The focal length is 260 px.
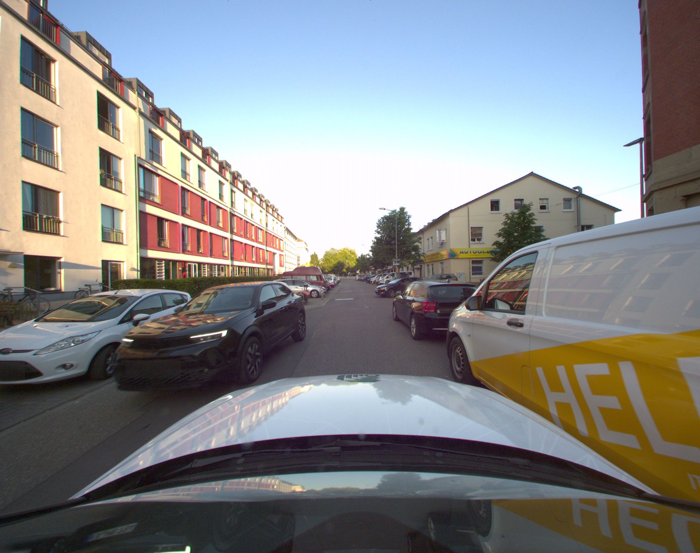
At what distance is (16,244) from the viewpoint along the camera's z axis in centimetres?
1232

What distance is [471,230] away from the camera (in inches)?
1098

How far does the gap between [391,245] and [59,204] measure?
85.8 ft

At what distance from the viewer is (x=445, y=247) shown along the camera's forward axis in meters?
29.1

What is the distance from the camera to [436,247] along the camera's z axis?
32280 mm

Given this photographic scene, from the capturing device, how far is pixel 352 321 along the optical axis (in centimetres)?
890

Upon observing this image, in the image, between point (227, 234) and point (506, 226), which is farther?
point (227, 234)

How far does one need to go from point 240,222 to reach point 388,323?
36.2 metres

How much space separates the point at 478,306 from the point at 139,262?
24033 mm

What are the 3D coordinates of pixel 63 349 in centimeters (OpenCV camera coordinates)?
(-454, 114, 407)

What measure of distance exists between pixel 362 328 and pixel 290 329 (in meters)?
2.66

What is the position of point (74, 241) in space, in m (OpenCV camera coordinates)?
(-15.95, -1.90, 14.92)

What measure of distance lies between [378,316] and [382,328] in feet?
7.07

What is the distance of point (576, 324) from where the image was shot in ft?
5.77

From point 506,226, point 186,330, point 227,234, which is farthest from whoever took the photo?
point 227,234

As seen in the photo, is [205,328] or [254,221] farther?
[254,221]

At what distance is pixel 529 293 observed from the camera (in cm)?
230

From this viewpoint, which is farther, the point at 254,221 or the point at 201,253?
the point at 254,221

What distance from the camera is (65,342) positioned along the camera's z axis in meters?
4.22

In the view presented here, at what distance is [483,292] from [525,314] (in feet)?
2.86

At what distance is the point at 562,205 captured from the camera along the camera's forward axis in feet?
91.6

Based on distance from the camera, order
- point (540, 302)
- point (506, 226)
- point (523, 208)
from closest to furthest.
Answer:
point (540, 302)
point (523, 208)
point (506, 226)

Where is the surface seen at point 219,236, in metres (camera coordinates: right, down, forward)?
(-16.40, -4.59, 31.75)
